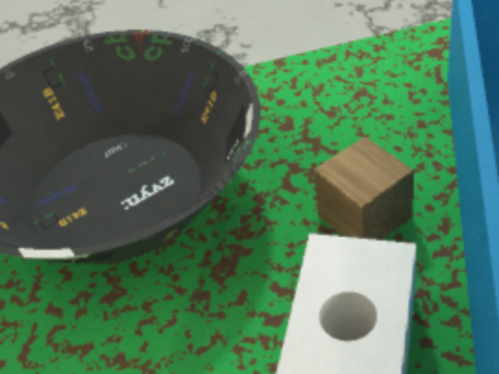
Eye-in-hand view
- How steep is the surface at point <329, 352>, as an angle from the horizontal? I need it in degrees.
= 0
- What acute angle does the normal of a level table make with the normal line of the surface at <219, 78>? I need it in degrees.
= 56
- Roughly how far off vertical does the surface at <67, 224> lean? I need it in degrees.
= 90
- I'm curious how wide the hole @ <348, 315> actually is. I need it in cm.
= 2.1
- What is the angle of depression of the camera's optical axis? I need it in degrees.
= 46
